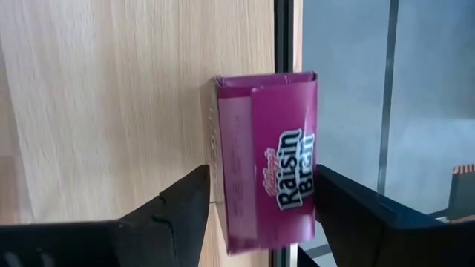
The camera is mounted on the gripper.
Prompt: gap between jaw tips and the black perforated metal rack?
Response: I don't see a black perforated metal rack.

